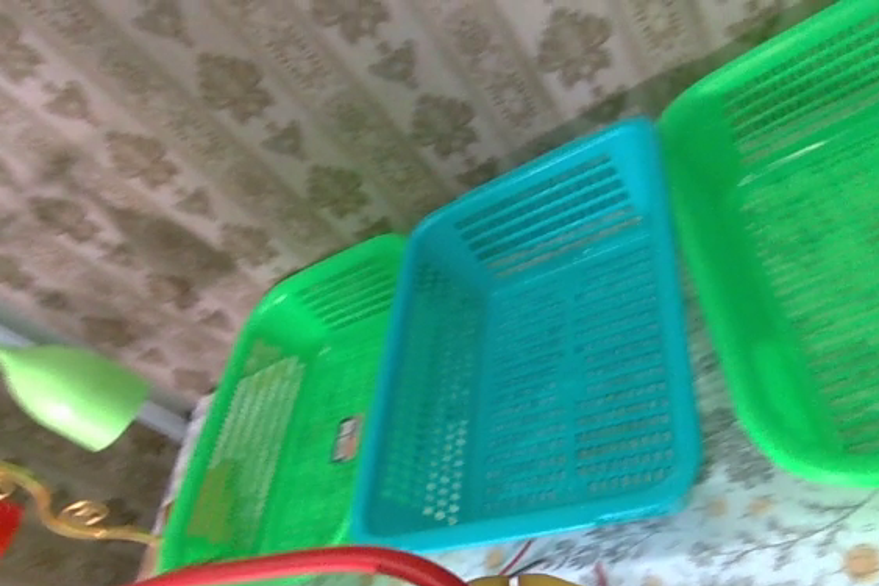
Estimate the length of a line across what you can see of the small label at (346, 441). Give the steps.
Physical size ≈ 4.9 cm
Edges: (343, 460), (352, 417)
Size in pixels = √((352 - 343)² + (460 - 417)²) = 44 px
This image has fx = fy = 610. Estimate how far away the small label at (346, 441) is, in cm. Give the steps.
Depth = focal length · physical size / size in pixels = 610 · 4.9 / 44 = 67.9 cm
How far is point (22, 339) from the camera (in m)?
0.79
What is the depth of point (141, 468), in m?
0.90
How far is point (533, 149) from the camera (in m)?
0.61
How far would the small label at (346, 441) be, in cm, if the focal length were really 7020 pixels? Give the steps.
Depth = focal length · physical size / size in pixels = 7020 · 4.9 / 44 = 781.8 cm
